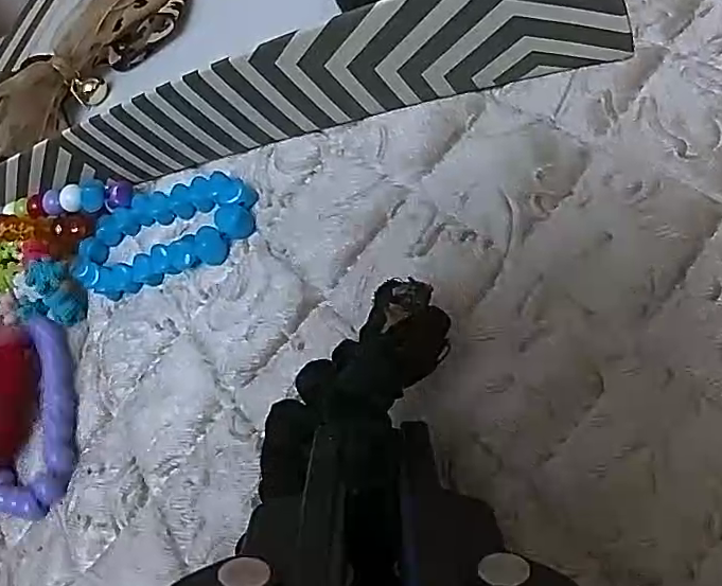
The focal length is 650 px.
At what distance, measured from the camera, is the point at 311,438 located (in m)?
0.12

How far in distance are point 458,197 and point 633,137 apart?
43mm

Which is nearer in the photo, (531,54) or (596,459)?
(596,459)

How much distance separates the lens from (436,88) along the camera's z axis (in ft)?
0.53

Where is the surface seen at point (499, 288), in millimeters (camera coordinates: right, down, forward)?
(29, -1, 133)

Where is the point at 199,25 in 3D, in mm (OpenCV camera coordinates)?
(-70, -115, 260)

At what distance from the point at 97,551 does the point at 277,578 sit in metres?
0.10

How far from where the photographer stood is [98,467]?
0.557ft

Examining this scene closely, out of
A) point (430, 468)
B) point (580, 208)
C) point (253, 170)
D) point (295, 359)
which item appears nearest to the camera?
point (430, 468)

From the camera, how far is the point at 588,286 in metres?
0.12

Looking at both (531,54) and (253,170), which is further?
(253,170)

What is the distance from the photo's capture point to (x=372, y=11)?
13.9 centimetres

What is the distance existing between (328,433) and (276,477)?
20mm

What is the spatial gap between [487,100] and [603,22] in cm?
3.8

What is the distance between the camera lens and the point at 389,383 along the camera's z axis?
0.12 meters

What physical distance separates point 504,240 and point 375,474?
0.06 meters

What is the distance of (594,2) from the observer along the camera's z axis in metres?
0.13

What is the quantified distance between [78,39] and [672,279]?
27.0 centimetres

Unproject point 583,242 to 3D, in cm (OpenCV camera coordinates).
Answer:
(4.5, -1.0, 12.8)

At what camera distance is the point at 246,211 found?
181 mm

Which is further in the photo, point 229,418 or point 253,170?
point 253,170

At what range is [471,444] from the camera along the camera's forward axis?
0.12 m

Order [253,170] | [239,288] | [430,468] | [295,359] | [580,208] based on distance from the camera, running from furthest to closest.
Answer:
[253,170] → [239,288] → [295,359] → [580,208] → [430,468]
